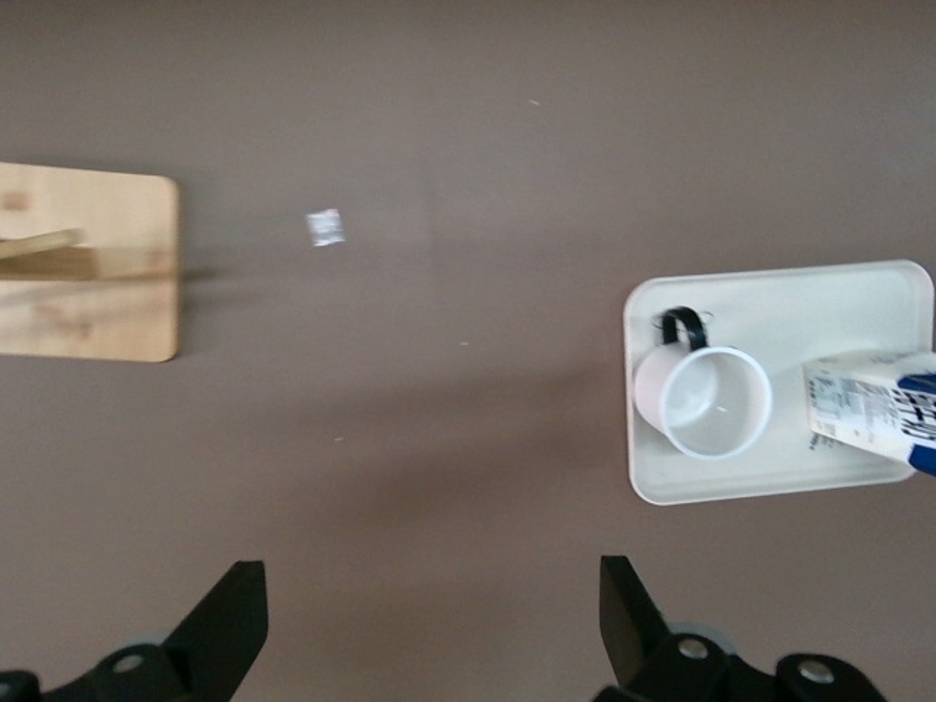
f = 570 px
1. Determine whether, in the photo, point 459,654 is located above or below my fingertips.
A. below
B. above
A
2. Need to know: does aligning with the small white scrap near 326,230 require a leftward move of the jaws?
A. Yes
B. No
A
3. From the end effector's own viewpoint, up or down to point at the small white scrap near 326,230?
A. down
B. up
B
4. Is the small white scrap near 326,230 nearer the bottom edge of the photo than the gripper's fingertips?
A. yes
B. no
B
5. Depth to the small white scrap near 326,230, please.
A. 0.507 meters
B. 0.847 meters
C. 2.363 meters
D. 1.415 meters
A
